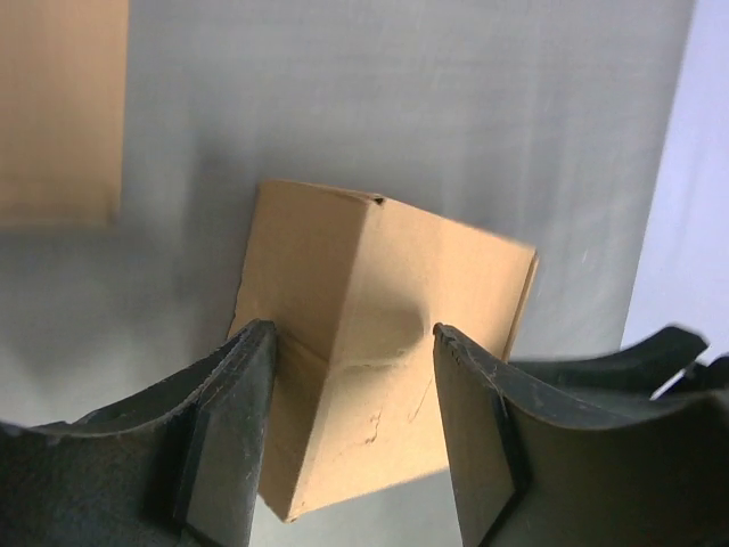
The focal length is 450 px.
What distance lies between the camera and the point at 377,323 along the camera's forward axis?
5.46 inches

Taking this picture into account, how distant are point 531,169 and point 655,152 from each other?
252 millimetres

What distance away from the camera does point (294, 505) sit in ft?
0.45

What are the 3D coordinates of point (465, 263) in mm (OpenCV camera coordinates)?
(36, -4, 164)

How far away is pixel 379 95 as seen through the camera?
0.19 m

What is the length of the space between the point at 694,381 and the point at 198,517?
238mm

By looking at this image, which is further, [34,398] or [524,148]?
[524,148]

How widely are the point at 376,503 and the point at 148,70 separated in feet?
0.84

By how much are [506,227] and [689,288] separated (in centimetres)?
35.8

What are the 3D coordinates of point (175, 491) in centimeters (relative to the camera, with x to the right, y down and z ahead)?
(-2.9, 3.3, 6.8)

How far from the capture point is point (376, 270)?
0.13 metres

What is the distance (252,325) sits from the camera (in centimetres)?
13.7

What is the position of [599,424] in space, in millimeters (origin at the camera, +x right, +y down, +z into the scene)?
(33, 21, 63)

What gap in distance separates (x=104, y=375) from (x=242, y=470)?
7.0 centimetres

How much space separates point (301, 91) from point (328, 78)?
1.4cm

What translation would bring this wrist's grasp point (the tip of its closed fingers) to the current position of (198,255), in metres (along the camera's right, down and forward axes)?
(-0.055, -0.025, 0.006)

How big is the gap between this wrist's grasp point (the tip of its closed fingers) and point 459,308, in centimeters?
4.5

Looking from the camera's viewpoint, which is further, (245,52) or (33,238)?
(245,52)

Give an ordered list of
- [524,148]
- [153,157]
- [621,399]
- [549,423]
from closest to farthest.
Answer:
[549,423] → [153,157] → [621,399] → [524,148]

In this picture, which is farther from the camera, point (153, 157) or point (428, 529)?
point (428, 529)

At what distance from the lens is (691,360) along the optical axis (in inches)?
8.61

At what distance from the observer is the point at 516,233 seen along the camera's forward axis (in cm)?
30.1

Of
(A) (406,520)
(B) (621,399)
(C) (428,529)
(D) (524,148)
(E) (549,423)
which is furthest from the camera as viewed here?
(C) (428,529)

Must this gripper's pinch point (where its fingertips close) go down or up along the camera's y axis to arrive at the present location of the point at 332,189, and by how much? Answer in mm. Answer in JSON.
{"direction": "up", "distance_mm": 44}

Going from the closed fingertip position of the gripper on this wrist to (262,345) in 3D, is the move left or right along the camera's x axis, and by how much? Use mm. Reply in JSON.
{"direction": "left", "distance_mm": 25}

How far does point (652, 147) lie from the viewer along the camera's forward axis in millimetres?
440

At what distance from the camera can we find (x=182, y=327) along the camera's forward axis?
0.521 feet
